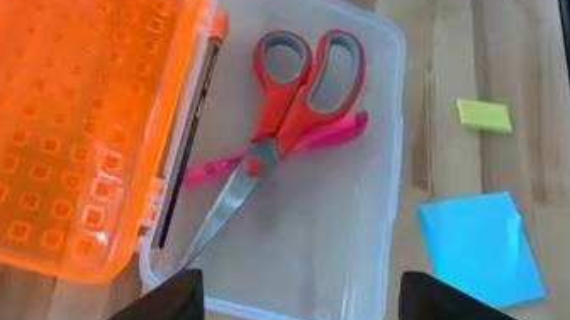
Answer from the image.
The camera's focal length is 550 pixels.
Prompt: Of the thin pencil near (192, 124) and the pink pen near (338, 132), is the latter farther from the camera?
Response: yes

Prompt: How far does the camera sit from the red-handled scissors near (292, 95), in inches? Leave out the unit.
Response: 13.8

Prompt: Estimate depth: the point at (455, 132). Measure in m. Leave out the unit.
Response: 0.415

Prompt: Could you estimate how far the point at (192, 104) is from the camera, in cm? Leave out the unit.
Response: 31.1

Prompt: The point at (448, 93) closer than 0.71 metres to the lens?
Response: yes

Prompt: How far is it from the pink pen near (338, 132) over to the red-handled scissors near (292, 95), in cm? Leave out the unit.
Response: 3.8

